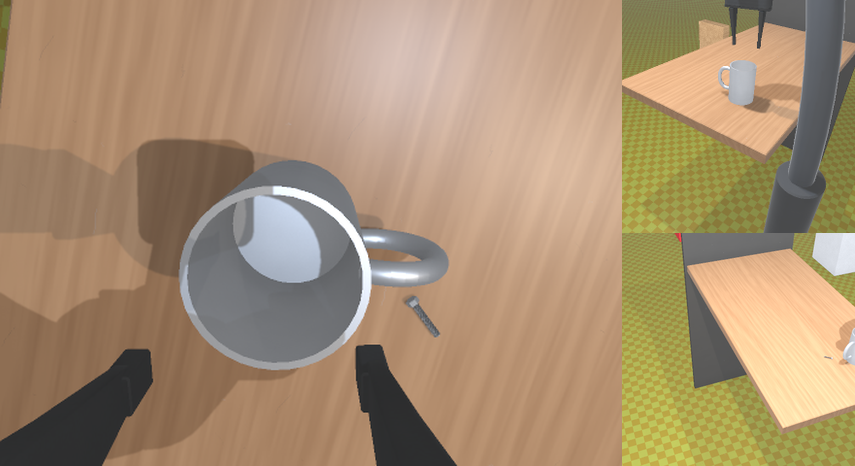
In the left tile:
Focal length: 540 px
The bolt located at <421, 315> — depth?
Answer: 29.5 cm
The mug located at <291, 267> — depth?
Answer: 29.2 cm
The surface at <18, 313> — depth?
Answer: 30.8 cm
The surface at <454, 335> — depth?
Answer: 30.2 cm
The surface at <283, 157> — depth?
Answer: 28.3 cm
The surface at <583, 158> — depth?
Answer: 27.8 cm
